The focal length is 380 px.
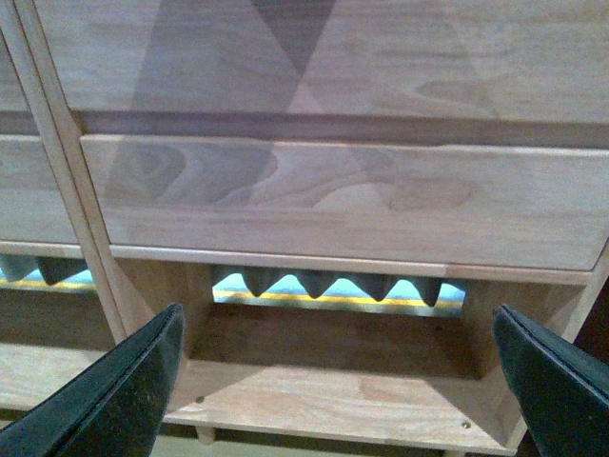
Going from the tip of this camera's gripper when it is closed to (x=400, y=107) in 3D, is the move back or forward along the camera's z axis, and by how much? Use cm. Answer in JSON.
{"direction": "forward", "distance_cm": 23.5}

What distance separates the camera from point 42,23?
33.7cm

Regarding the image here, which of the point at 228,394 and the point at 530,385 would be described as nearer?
the point at 530,385

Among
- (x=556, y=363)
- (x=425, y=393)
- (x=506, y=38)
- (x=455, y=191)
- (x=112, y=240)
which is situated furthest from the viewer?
(x=425, y=393)

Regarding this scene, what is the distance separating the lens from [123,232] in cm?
45.2

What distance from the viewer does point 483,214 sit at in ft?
1.26

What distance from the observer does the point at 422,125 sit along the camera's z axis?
0.34m

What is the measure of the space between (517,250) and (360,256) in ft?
0.55

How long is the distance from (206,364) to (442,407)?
0.43m

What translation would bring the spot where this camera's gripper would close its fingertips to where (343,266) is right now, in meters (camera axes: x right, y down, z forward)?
(0.038, 0.016, 0.339)

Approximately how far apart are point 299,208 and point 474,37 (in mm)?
218

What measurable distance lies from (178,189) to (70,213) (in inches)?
5.67

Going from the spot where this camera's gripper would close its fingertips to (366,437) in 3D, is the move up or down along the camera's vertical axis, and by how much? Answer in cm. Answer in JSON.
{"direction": "down", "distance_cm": 30.5}

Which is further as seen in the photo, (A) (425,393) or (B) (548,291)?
(A) (425,393)

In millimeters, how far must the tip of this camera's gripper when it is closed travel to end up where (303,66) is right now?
279

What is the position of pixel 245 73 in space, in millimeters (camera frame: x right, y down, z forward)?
(-53, -141, 334)

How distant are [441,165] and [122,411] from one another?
1.136ft

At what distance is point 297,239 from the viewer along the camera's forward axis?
42.8cm

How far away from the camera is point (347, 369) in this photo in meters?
0.71

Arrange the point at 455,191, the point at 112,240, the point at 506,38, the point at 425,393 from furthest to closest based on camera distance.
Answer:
the point at 425,393, the point at 112,240, the point at 455,191, the point at 506,38

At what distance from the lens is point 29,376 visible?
0.71 meters

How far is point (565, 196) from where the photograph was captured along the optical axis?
364mm

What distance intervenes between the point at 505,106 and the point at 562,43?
0.189 ft

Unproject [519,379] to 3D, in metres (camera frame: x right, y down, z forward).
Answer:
(0.051, 0.035, 0.089)

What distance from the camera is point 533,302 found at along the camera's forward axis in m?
0.49

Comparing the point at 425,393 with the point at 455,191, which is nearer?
the point at 455,191

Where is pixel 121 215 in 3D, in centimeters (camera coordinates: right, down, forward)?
(-21.2, -2.0, 43.6)
